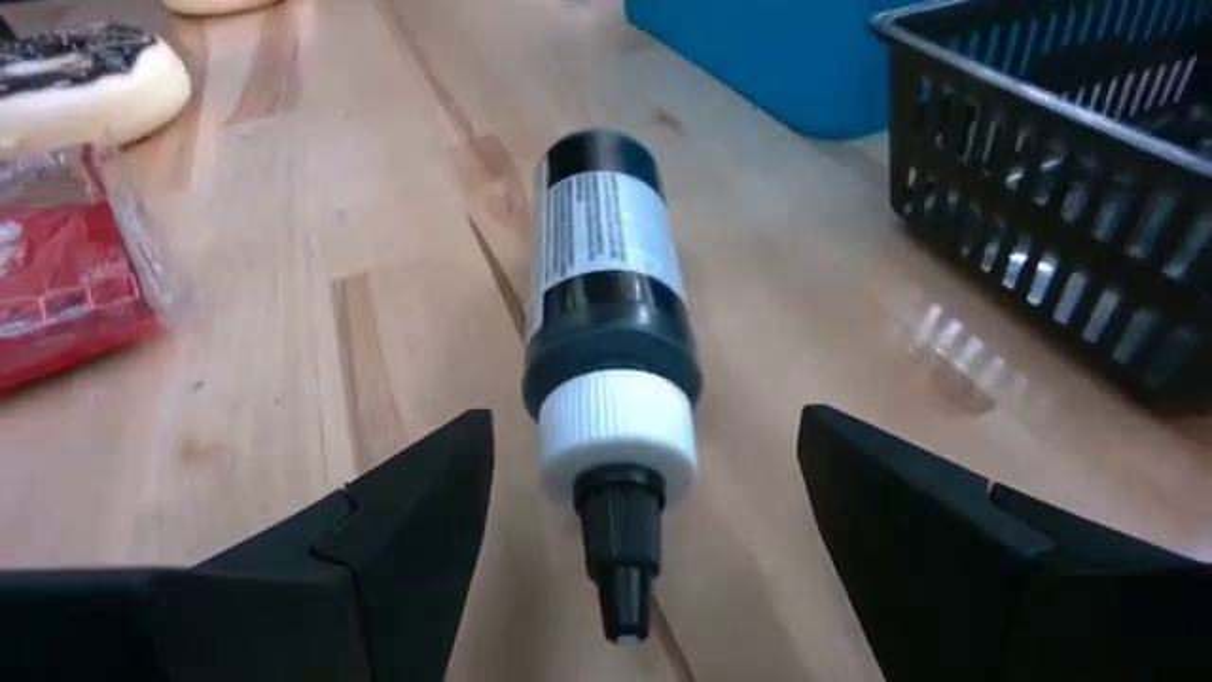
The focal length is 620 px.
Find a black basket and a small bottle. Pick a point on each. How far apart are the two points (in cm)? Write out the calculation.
Black basket: at (1050, 133), depth ≈ 11.8 cm
Small bottle: at (612, 381), depth ≈ 10.2 cm
Gap across the image ≈ 9.7 cm
Depth gap = 11.8 − 10.2 = 1.6 cm
Straight-line distance = √(gap across the image² + depth gap²) = √(9.7² + 1.6²) = 9.8 cm
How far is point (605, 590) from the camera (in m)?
0.089
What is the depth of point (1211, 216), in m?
0.101
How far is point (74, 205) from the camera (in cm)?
18.3
